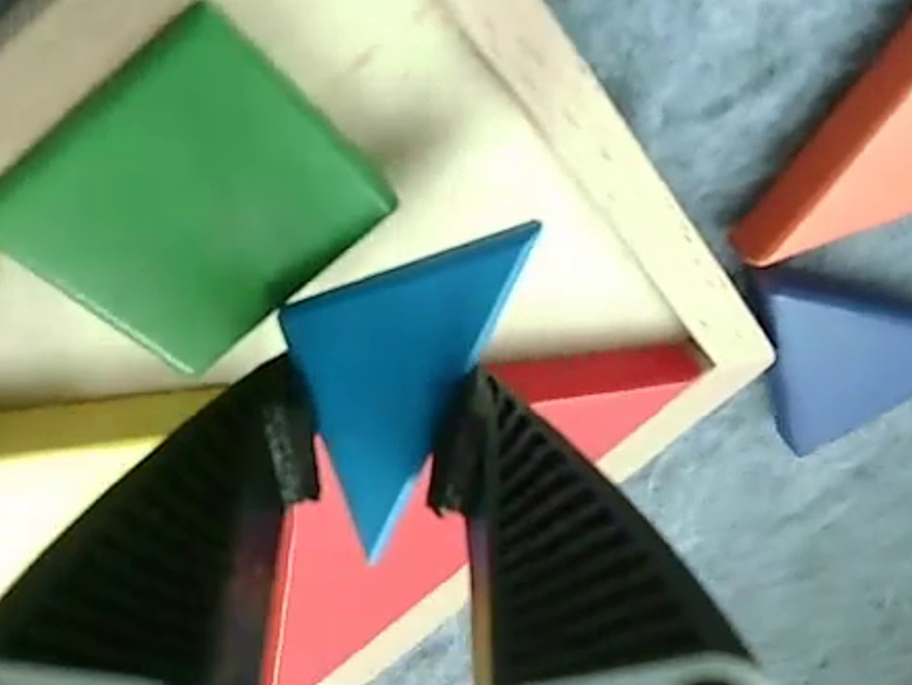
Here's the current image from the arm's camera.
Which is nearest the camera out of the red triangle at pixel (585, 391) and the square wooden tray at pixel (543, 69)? square wooden tray
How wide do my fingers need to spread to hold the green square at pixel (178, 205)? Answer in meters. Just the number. 0.03
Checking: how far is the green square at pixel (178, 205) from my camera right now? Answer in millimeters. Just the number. 101
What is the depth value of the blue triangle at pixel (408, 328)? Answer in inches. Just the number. 4
